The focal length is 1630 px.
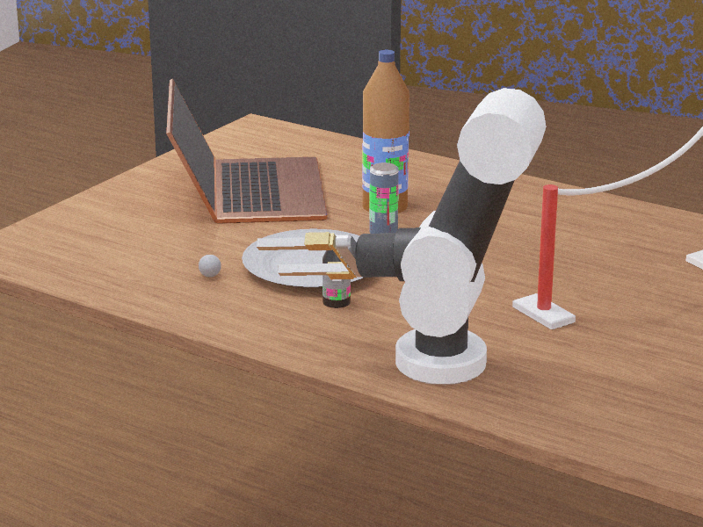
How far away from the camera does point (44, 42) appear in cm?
687.0

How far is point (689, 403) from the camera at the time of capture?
2.469 metres

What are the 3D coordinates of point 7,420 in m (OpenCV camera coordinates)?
(-0.840, 0.383, 3.988)

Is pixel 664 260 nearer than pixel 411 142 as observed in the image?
Yes

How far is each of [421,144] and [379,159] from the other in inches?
105.69

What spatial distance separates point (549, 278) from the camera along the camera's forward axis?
8.869 feet

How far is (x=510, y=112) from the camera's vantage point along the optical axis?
7.675 ft

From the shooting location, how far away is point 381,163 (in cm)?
301.7

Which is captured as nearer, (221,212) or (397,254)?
(397,254)

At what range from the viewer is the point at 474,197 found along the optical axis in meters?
2.406

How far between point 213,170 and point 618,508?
1191mm

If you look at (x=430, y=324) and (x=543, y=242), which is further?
(x=543, y=242)

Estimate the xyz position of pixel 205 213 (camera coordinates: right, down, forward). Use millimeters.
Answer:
(-282, -96, 3145)

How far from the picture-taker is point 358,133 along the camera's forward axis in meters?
4.614

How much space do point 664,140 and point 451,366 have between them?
349.4cm

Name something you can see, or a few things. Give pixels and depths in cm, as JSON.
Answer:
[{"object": "bottle", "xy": [386, 126], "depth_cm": 306.9}, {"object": "can", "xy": [383, 198], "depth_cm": 300.0}]

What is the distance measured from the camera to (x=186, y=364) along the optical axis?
4252 mm

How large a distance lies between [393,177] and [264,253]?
274 millimetres
